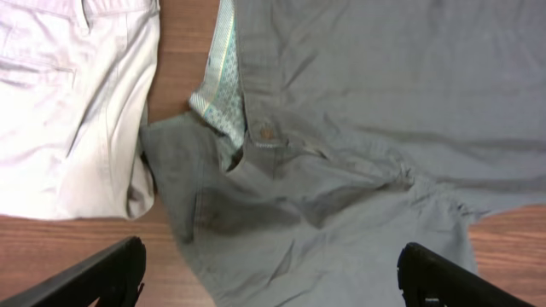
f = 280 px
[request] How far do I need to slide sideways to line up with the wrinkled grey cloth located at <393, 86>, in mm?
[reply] 154 mm to the right
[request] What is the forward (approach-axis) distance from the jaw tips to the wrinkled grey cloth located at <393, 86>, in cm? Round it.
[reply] around 29 cm
